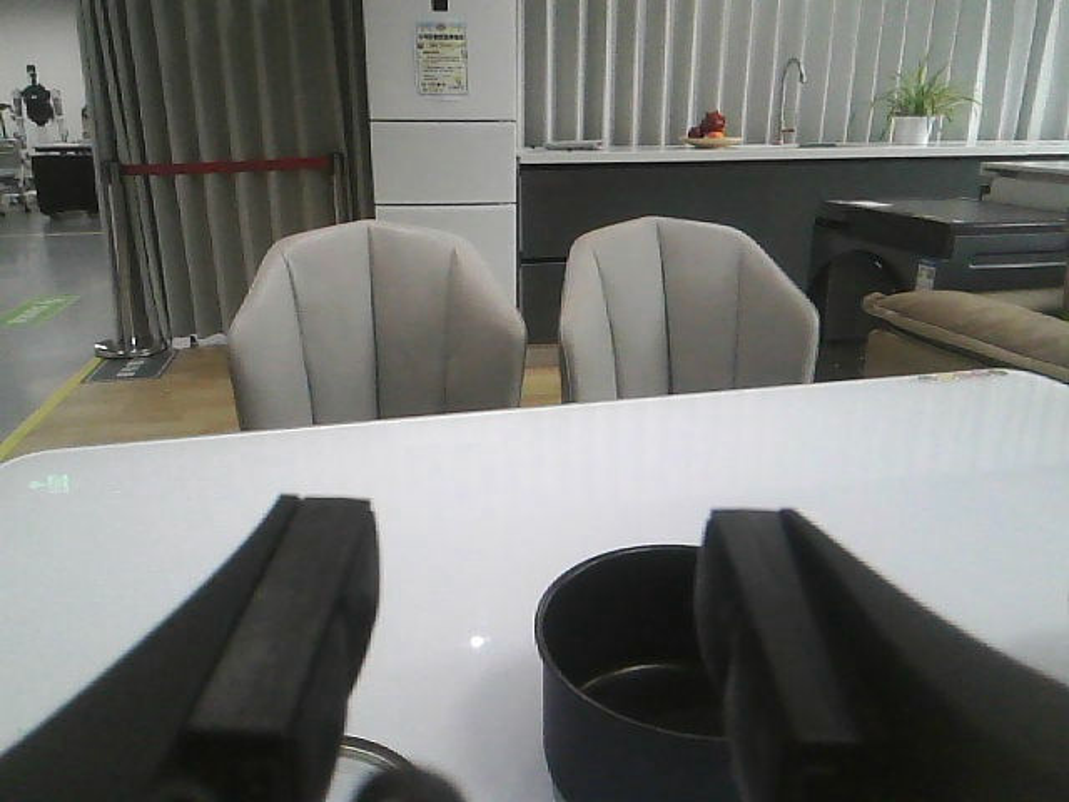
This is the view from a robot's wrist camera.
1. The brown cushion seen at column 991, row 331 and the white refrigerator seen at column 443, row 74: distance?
2099 mm
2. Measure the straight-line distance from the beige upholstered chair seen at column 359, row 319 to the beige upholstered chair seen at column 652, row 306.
513 mm
